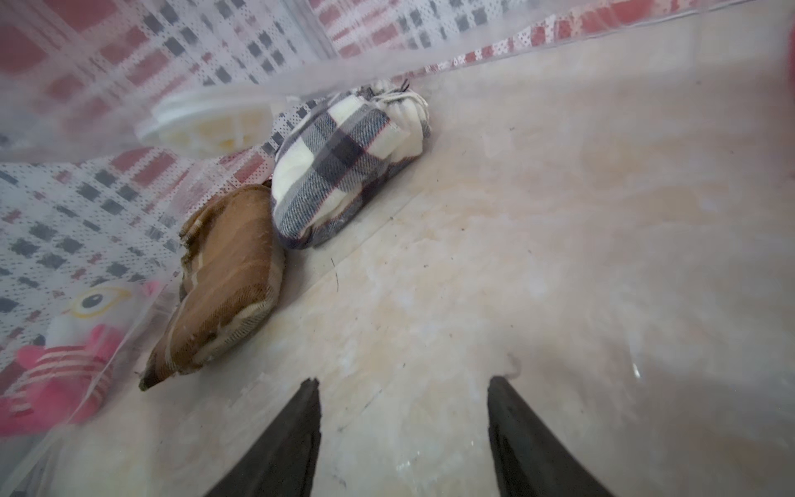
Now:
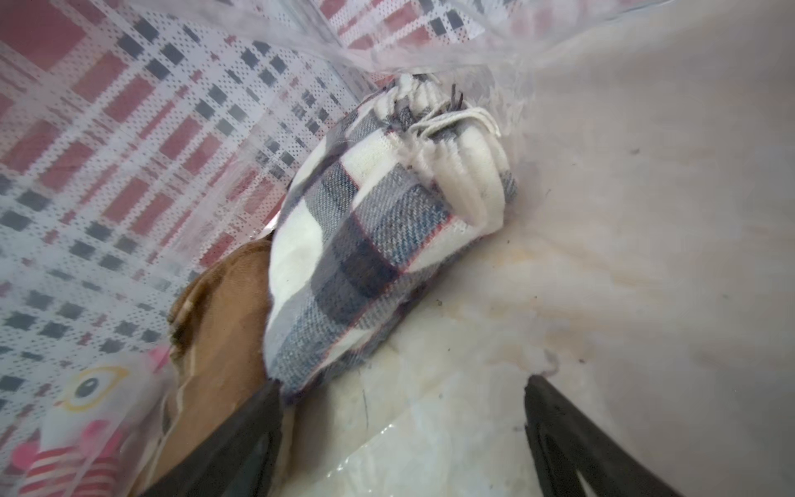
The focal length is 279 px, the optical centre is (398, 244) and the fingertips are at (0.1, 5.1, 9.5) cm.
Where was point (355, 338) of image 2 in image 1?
[336, 200]
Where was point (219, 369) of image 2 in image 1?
[228, 257]
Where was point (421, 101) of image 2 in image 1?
[379, 87]
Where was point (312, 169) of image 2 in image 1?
[306, 121]
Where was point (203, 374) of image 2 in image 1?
[213, 260]
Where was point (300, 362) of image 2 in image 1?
[302, 211]
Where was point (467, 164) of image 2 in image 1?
[402, 112]
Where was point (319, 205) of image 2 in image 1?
[312, 138]
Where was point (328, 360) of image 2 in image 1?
[318, 214]
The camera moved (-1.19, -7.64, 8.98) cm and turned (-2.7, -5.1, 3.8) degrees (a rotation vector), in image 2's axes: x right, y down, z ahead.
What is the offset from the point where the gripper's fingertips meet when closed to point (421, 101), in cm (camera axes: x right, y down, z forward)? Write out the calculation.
Match in image 1: (379, 87)
Lens distortion: small, but non-square pixels can throw off triangulation
Estimated depth ≈ 20.9 cm
Right of the camera ≈ 1.7 cm
Down from the camera ≈ -10.0 cm
Offset = (right, down, depth) − fingertips = (1.7, -10.0, 20.9) − (0.1, 5.1, 9.5) = (1.6, -15.1, 11.4) cm
Would closing now pinch that exact spot? no
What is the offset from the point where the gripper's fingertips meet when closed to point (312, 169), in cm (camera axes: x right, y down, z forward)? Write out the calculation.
Match in image 1: (306, 121)
Lens distortion: small, but non-square pixels can throw off triangulation
Estimated depth ≈ 24.6 cm
Right of the camera ≈ -7.6 cm
Down from the camera ≈ -6.2 cm
Offset = (right, down, depth) − fingertips = (-7.6, -6.2, 24.6) − (0.1, 5.1, 9.5) = (-7.7, -11.3, 15.1) cm
Would closing now pinch that exact spot? no
